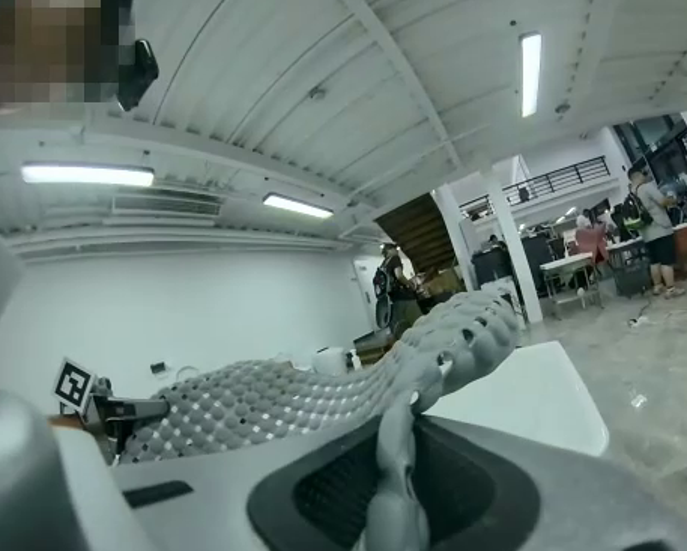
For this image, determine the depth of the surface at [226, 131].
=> 196.6 cm
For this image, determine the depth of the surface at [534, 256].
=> 266.3 cm
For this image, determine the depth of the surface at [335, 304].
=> 487.8 cm
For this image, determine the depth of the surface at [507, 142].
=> 269.8 cm
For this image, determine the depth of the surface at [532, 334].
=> 204.0 cm
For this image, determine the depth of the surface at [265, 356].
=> 339.2 cm
